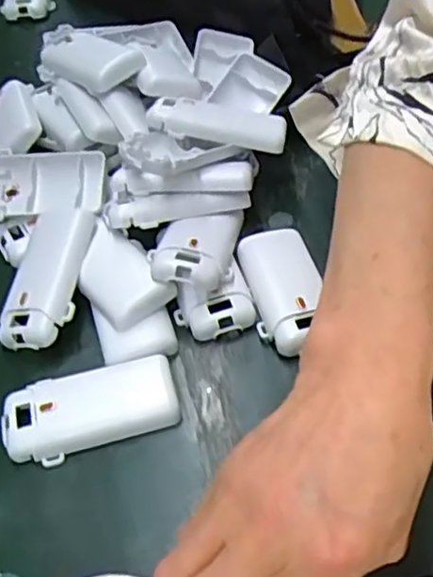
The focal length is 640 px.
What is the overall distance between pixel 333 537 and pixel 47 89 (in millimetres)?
429

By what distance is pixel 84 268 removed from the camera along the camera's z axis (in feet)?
1.303

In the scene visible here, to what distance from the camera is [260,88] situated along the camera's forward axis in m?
0.482

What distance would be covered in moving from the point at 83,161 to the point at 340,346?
26.6 cm

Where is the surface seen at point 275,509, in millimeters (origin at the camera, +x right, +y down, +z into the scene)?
(19, 71, 202)

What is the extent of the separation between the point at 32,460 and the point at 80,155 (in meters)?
0.208

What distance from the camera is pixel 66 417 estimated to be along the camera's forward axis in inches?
13.44

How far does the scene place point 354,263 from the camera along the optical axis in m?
0.261

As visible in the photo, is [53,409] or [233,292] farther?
[233,292]

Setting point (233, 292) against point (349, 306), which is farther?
point (233, 292)

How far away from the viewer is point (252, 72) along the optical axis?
0.485 m

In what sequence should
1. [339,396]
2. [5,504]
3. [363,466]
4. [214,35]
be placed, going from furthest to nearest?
[214,35], [5,504], [339,396], [363,466]

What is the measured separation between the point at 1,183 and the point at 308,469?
335mm

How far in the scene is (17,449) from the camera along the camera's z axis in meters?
0.337

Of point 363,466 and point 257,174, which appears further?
point 257,174

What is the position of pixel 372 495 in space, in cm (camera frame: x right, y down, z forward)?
(5.0, 6.7, 20.1)

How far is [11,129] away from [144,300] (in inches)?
7.26

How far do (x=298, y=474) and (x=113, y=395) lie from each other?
167 mm

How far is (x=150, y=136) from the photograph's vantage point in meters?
0.431

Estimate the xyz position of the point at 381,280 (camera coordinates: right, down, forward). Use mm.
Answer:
(65, -3, 250)

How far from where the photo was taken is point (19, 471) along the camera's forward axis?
34.1cm

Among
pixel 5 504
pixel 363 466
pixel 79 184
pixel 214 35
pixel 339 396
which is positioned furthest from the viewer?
pixel 214 35

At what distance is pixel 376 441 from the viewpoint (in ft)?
0.694
